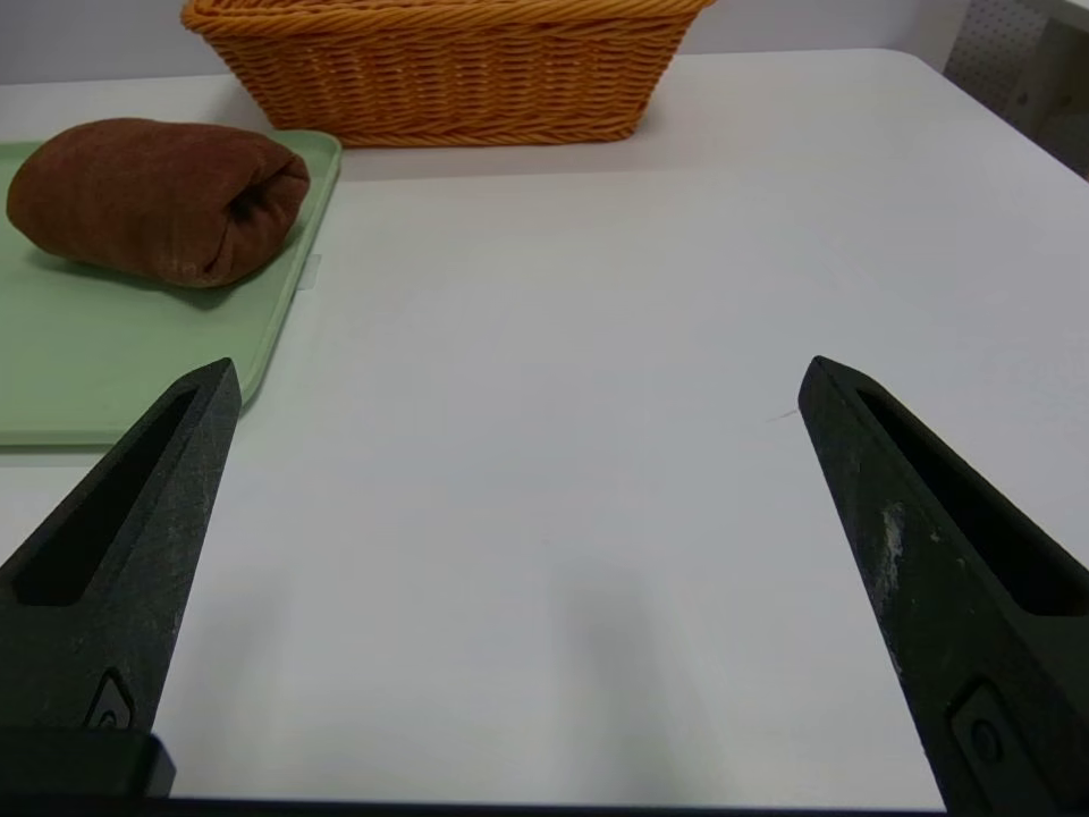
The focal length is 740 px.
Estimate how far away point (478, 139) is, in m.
0.447
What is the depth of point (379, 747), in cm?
18.6
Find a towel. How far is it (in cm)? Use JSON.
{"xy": [159, 201], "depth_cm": 30.6}
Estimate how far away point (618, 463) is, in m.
0.253
